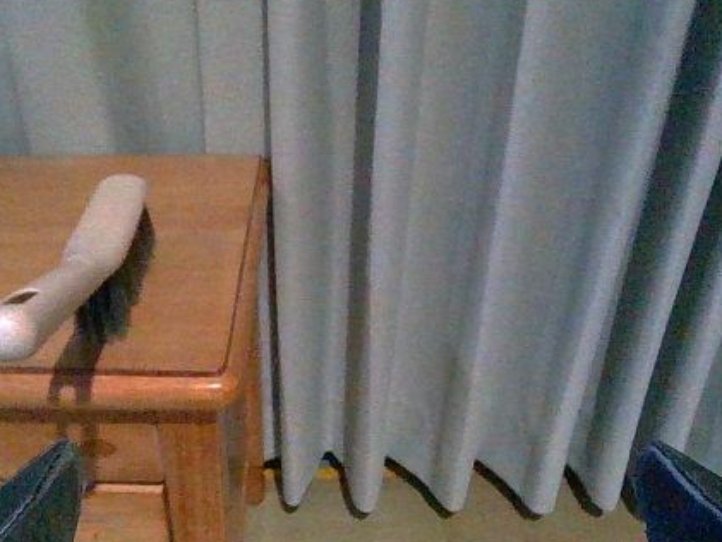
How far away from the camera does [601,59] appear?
71.6cm

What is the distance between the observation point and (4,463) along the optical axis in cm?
39.9

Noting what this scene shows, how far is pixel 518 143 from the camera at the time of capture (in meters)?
0.717

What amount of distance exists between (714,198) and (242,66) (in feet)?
1.741

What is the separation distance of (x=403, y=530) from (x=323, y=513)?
4.72 inches

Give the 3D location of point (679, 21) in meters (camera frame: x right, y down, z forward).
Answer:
(0.289, -0.226, 0.662)

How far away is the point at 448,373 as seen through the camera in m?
0.925

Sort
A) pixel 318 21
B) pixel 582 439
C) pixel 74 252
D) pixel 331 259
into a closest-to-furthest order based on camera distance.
pixel 74 252, pixel 318 21, pixel 331 259, pixel 582 439

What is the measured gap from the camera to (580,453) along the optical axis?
103.1 cm

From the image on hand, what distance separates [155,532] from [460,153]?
51.5cm

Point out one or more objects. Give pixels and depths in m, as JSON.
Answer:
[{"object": "grey curtain", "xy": [522, 186], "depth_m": 0.751}]

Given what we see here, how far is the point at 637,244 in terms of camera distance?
2.719 feet

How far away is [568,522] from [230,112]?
2.484 ft

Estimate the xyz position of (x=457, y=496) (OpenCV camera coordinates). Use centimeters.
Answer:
(13.9, 32.9, 99.1)

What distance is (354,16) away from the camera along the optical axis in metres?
0.685

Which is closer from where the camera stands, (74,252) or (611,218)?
(74,252)

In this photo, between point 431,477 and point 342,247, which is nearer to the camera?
point 342,247

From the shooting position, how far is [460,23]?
27.81 inches
